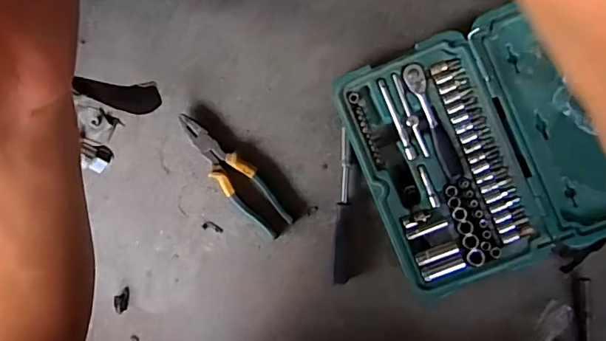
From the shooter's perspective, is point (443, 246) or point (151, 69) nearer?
point (443, 246)

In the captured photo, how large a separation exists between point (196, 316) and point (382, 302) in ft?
0.808

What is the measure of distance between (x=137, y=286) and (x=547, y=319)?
0.524m

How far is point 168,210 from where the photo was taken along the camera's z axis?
0.660 metres

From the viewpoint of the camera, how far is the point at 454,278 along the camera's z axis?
0.586m

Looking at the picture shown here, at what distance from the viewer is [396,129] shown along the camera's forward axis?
1.942 ft

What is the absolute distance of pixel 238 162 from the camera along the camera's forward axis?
2.060ft

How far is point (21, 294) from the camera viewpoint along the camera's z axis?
0.177m

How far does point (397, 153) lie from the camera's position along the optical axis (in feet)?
1.979

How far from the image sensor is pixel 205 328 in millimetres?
660

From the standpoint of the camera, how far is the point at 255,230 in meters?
0.639

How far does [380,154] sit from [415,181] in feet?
0.185

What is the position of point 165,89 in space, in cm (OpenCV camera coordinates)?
(-18.2, -10.7, 65.4)

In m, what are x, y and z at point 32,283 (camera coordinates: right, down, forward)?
(-0.097, 0.041, 0.177)

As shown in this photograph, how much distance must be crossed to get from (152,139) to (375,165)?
29.4 cm

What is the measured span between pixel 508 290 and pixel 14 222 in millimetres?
579

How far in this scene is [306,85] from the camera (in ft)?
2.094

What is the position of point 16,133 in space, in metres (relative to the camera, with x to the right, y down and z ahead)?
(-0.076, -0.010, 0.131)

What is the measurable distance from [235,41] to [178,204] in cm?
22.7

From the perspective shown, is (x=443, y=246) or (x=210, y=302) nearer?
(x=443, y=246)
